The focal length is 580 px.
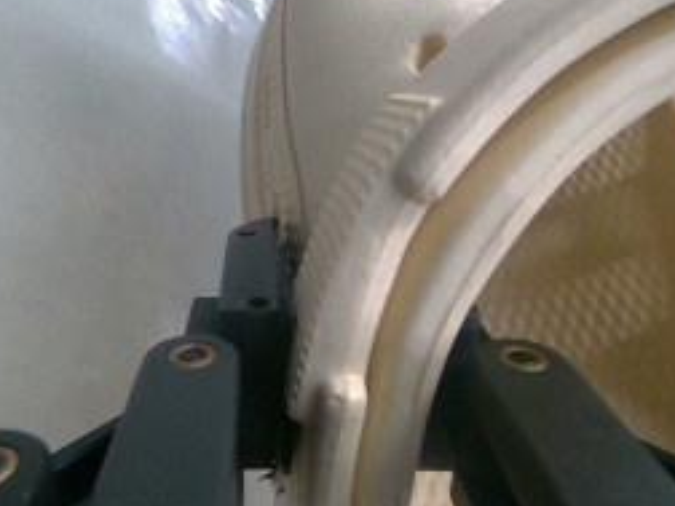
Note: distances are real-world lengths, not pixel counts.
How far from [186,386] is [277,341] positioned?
0.02 metres

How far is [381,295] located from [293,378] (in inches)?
0.68

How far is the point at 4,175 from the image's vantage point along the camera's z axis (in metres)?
0.33

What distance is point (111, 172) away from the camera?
393mm

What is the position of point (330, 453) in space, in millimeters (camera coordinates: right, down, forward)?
(-1, 27, 76)

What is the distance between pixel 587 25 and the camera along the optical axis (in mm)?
73

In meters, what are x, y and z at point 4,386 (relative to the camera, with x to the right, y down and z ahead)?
(-0.172, 0.069, 0.282)

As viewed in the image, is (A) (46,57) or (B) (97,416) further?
(A) (46,57)

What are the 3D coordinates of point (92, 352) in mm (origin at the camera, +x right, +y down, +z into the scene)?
(-146, 59, 332)

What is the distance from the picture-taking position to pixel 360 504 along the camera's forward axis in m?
0.08

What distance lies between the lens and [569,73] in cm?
7.7

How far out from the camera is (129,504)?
0.05 metres

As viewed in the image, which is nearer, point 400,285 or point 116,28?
point 400,285

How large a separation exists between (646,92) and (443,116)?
0.03 meters

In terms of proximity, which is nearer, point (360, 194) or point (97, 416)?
point (360, 194)

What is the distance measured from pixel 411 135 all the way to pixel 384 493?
48 mm

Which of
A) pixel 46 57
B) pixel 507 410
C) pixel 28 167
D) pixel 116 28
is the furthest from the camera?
pixel 116 28

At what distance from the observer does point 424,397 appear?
0.08 m

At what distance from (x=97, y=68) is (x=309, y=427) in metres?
0.41

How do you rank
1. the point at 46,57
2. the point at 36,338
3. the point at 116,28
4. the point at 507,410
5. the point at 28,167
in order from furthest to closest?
the point at 116,28
the point at 46,57
the point at 28,167
the point at 36,338
the point at 507,410

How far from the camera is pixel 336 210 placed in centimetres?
7.9

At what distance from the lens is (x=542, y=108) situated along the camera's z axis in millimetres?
77

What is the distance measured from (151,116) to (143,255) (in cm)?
12.0
